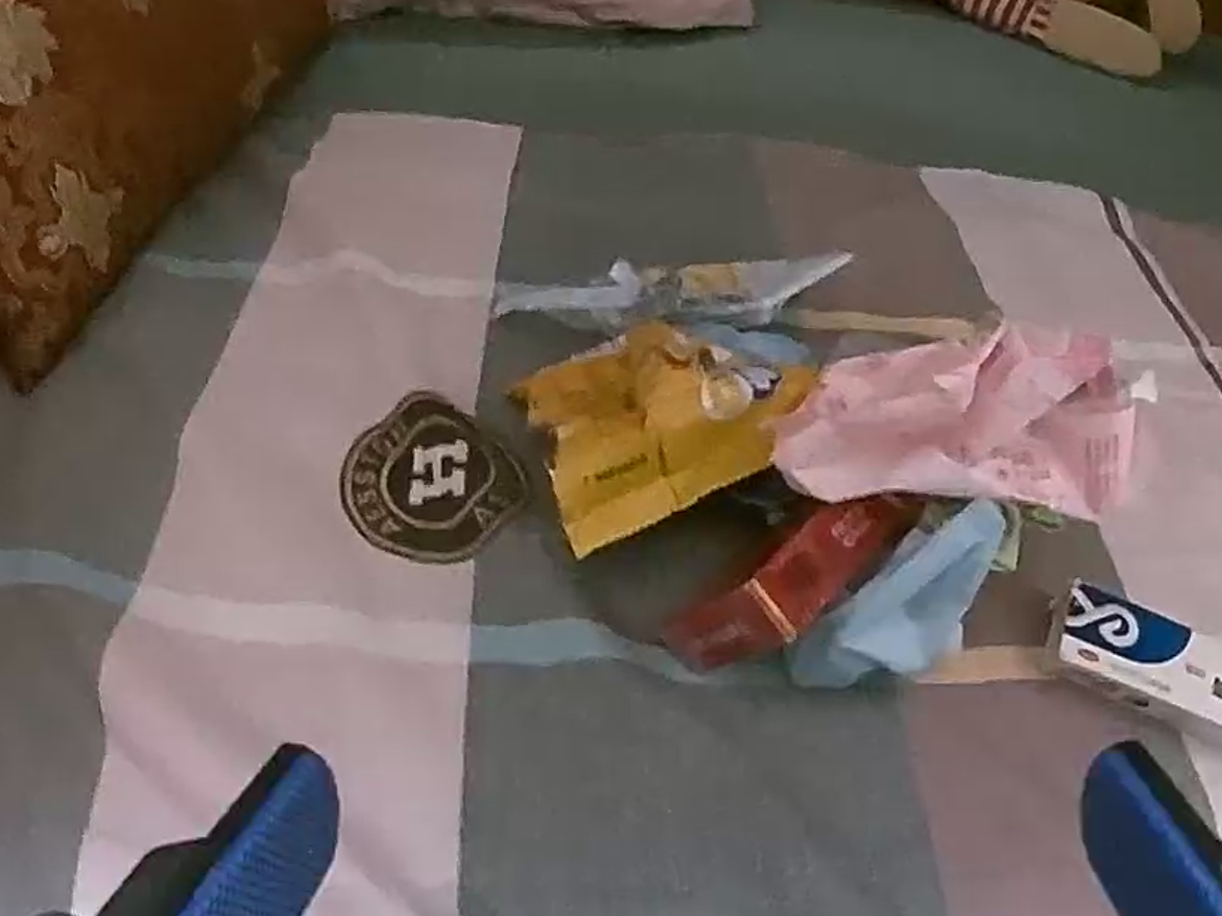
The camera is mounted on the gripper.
(1) How wide does the hand have to open to take the yellow wrapper at (648,442)? Tell me briefly.
Solution: The estimated width of the yellow wrapper at (648,442) is 8.6 cm.
(2) Along the viewing direction, how far away is the yellow wrapper at (648,442)? Tell me briefly.
Solution: The camera is separated from the yellow wrapper at (648,442) by 30.1 cm.
